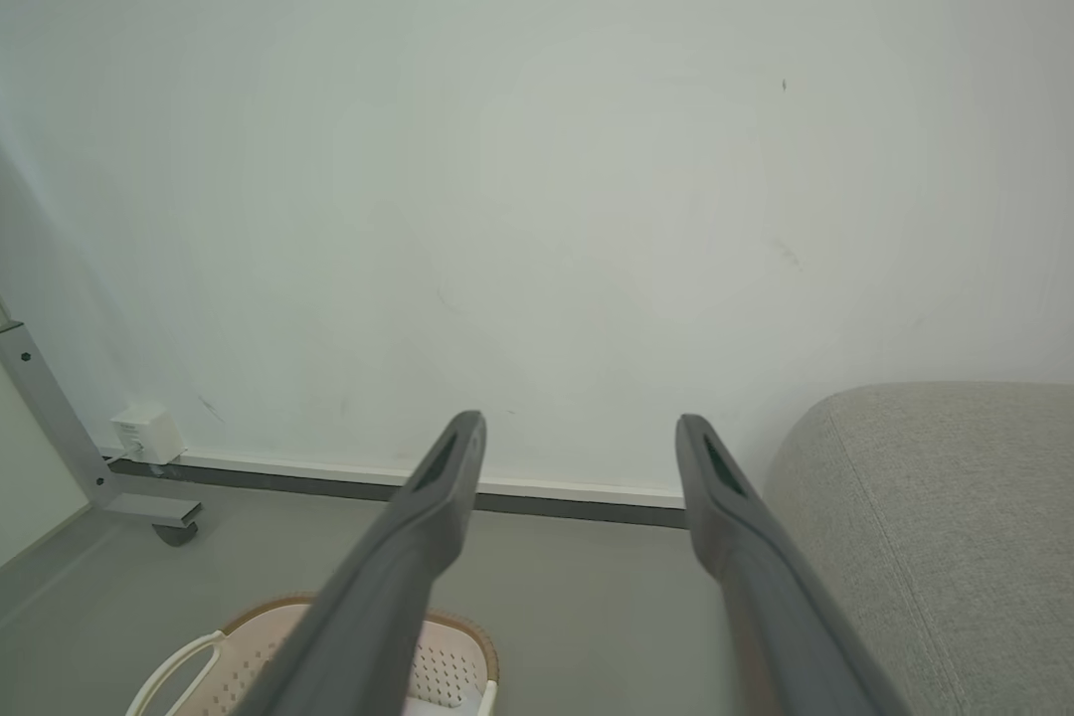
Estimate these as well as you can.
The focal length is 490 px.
1. Teleop here, how wide is the white box near 144,426 so I can set the jaws?
[a] 29.6 cm [b] 10.1 cm [c] 5.9 cm [d] 17.3 cm
b
2. So how far away from us is the basket near 453,679 in this picture?
[a] 34.2 cm [b] 50.6 cm
b
3. Tell me how far it is between the basket near 453,679 and the white box near 144,426.
[a] 36.1 cm [b] 74.6 cm
b
